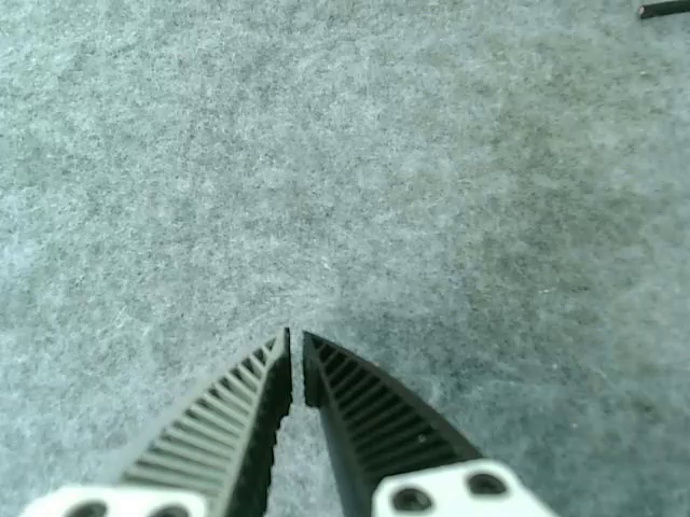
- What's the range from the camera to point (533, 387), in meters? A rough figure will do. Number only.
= 0.14
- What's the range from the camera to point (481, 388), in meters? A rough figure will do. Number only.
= 0.14
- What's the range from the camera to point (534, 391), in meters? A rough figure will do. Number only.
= 0.14
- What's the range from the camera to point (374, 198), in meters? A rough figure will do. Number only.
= 0.15
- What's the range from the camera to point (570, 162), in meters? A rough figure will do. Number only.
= 0.14
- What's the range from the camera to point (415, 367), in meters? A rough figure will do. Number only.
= 0.14
